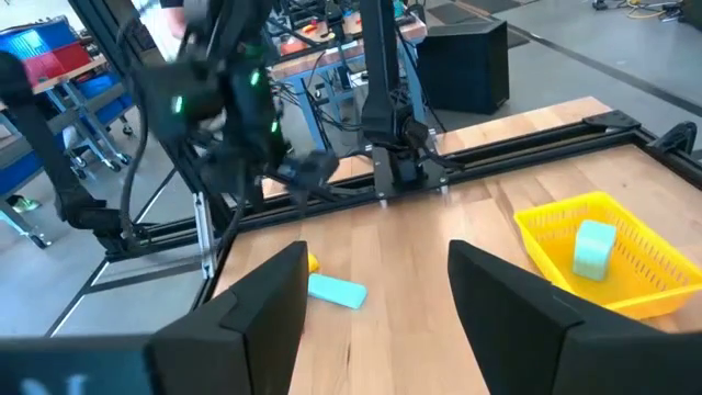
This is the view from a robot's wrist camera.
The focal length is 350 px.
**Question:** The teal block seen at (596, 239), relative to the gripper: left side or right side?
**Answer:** right

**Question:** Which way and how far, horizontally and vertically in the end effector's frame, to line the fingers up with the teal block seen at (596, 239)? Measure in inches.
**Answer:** 9.9 in right, 4.7 in down

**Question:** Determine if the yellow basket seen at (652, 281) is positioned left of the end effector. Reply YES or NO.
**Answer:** NO

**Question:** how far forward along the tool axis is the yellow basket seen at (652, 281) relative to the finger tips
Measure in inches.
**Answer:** approximately 8.5 in

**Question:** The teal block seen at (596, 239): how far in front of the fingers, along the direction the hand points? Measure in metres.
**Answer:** approximately 0.237 m

